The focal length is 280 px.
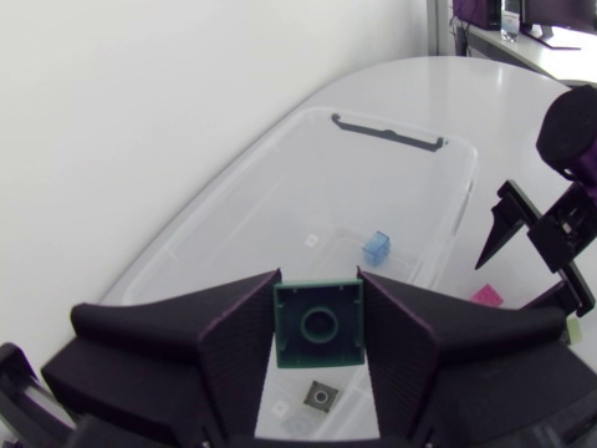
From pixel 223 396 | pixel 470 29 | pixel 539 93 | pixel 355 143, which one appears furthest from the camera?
pixel 470 29

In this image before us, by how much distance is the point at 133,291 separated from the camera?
0.198 m

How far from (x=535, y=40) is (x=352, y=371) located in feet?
4.832

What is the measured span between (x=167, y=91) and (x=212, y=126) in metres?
0.121

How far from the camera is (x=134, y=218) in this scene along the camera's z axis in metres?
0.451

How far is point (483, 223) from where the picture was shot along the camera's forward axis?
1.110ft

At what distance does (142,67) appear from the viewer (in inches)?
13.72

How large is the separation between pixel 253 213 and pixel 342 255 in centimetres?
15.3

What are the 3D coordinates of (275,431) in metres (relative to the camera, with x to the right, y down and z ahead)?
(-0.030, 0.234, 0.255)

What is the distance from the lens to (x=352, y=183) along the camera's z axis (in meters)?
0.336

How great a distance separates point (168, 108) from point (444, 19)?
816mm

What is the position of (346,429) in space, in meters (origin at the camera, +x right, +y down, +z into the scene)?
(0.022, 0.106, 0.115)

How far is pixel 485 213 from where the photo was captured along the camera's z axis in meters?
0.346

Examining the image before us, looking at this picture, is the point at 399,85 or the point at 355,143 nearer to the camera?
the point at 355,143

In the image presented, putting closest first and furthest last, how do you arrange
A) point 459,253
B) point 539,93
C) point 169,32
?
point 459,253
point 169,32
point 539,93

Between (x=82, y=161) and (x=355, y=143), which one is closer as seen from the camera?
(x=355, y=143)

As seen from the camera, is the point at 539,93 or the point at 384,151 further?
the point at 539,93

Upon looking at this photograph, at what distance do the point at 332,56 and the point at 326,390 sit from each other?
770 mm

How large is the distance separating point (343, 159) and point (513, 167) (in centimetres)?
32.6

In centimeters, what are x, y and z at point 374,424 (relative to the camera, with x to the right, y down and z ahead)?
(7.5, 21.5, 23.5)

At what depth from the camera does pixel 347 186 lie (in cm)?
34.3

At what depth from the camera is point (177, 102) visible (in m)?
0.427

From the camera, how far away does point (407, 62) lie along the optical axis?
2.274 ft
